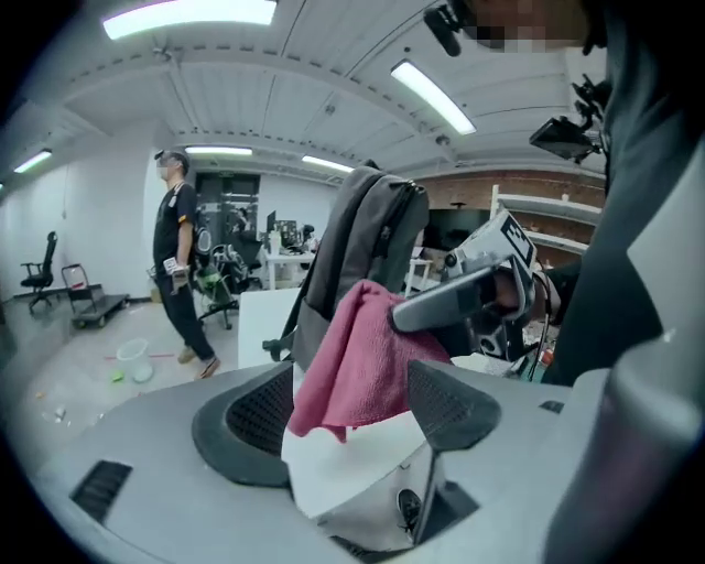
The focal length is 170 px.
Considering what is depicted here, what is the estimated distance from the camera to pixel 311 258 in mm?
1949

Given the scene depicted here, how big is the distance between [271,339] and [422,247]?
318.9cm

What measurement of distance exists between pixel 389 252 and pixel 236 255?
198.7 cm

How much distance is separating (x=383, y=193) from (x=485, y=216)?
2807 millimetres

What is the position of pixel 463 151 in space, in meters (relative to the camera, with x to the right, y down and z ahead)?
(2.011, -2.379, 2.275)

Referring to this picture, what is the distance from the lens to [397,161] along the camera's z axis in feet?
11.09

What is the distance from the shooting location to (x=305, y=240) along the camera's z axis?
2.99m

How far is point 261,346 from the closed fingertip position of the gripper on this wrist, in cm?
40.3

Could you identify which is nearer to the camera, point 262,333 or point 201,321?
point 262,333

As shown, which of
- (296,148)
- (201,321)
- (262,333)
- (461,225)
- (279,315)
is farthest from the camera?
(296,148)

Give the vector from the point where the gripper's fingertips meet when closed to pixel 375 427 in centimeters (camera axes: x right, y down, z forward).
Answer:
(2.9, 20.3, 12.2)

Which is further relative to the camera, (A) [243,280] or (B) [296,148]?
(B) [296,148]

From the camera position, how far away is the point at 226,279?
1.55 m

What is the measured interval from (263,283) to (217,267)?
133.0 cm

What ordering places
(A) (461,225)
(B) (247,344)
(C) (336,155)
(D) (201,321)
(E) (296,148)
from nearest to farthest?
(B) (247,344) → (D) (201,321) → (A) (461,225) → (E) (296,148) → (C) (336,155)

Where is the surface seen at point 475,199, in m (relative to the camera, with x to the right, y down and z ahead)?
(2.163, -1.437, 2.412)

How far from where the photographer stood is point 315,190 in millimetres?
4551

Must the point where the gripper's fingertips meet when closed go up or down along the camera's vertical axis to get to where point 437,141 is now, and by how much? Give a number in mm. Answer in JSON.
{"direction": "up", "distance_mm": 1942}

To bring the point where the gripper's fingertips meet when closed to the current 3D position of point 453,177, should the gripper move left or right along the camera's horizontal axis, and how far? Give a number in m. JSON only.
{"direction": "right", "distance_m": 1.949}

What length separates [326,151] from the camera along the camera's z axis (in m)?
3.16

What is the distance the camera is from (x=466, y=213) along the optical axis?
227.0cm

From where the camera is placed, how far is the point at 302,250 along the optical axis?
2009 mm

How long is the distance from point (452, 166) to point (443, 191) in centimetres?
52.0

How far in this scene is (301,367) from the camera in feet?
1.00

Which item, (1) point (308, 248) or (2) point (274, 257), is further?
(1) point (308, 248)

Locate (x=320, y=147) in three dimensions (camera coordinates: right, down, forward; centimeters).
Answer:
(-73.3, -289.4, 300.3)

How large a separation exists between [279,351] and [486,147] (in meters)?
3.72
